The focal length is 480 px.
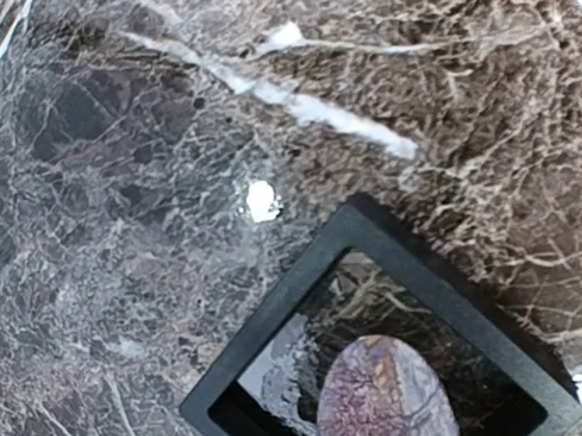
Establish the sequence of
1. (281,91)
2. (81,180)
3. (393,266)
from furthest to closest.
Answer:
(81,180)
(281,91)
(393,266)

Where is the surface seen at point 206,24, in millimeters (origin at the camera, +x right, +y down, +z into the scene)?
(-22, -50, 117)

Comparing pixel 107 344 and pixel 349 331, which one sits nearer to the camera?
pixel 349 331

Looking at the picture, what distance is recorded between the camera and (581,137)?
9.3 centimetres

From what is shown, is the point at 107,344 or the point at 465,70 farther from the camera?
the point at 107,344

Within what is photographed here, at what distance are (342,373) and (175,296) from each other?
54 millimetres

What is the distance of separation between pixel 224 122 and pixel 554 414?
103 mm

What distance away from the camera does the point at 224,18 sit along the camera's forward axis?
115 mm

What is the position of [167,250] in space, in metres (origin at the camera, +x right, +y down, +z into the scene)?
(-0.034, 0.009, 0.128)

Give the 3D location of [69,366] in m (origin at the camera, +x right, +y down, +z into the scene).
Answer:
(-0.077, 0.049, 0.148)

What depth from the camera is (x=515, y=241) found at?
0.10 m

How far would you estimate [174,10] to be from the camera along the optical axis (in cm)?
11.9

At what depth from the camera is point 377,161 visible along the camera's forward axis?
10.9 cm

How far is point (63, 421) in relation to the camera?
0.504ft

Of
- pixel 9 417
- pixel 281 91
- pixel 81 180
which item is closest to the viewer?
pixel 281 91

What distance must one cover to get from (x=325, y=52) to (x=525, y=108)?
4.8cm

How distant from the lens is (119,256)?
134mm

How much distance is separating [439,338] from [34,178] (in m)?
0.13

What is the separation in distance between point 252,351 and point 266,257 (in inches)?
0.97

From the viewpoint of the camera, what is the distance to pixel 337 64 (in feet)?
0.35

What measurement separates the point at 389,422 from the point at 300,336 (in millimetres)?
38

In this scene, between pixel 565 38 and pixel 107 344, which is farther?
pixel 107 344

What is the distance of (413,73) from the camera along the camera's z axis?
0.10 m
